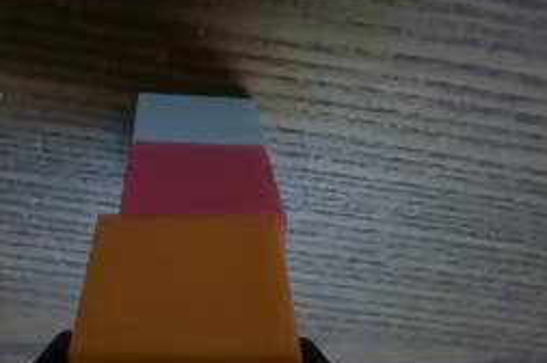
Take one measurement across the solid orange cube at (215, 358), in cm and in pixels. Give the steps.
Actual size ≈ 2.6 cm
Opposite edges: (70, 358), (299, 358)
Size in the image = 299 - 70 = 229 px
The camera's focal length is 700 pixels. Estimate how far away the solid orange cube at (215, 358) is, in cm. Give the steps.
Depth = focal length · actual size / size in the image = 700 · 2.6 / 229 = 7.9 cm
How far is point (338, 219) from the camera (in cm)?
16.8
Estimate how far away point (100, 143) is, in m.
0.160
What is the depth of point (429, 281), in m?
0.175
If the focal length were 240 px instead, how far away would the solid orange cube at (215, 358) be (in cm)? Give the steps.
Depth = focal length · actual size / size in the image = 240 · 2.6 / 229 = 2.7 cm
